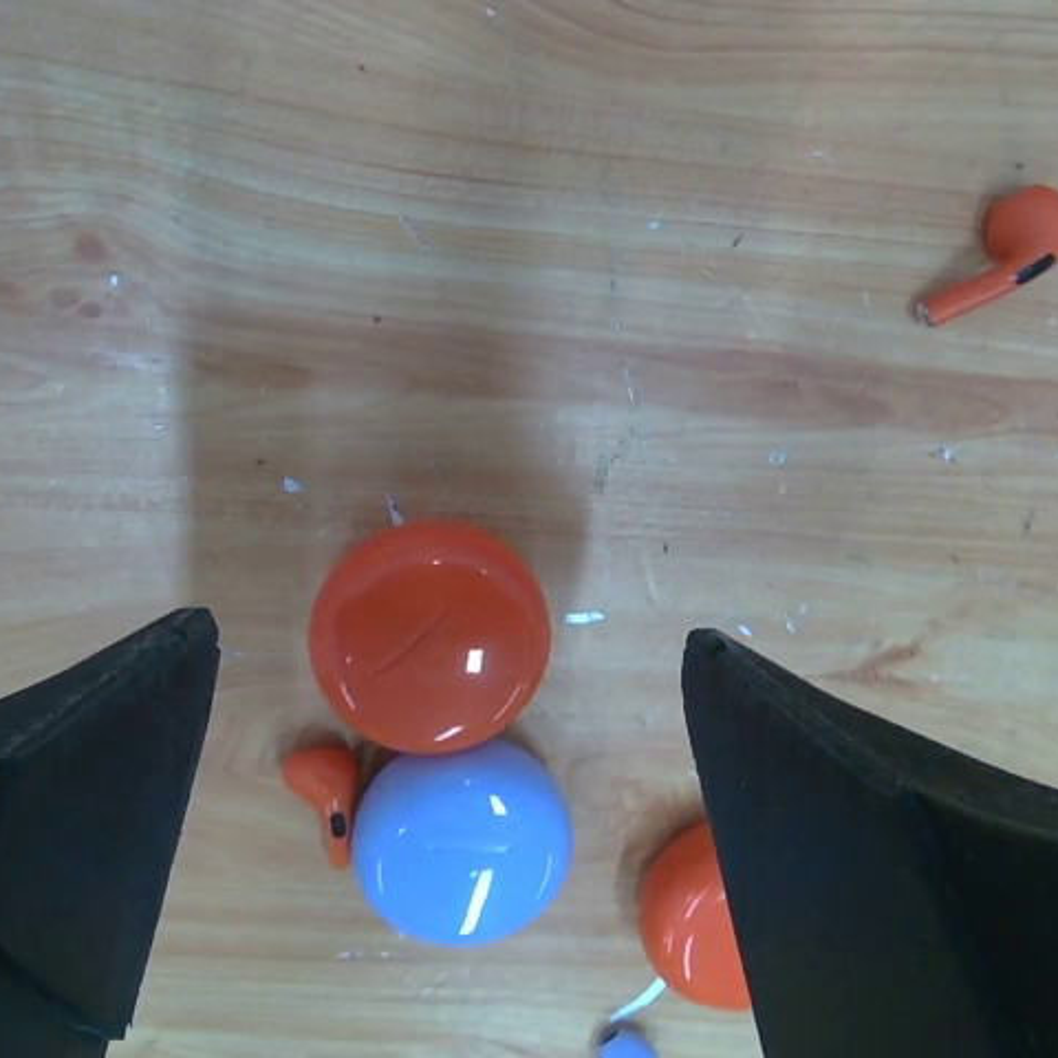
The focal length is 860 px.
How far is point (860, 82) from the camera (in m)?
0.166
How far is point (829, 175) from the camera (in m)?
0.170
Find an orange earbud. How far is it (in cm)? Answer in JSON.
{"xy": [1030, 225], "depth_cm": 16.7}
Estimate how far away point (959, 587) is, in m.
0.200
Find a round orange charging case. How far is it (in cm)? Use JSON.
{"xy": [430, 622], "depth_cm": 16.7}
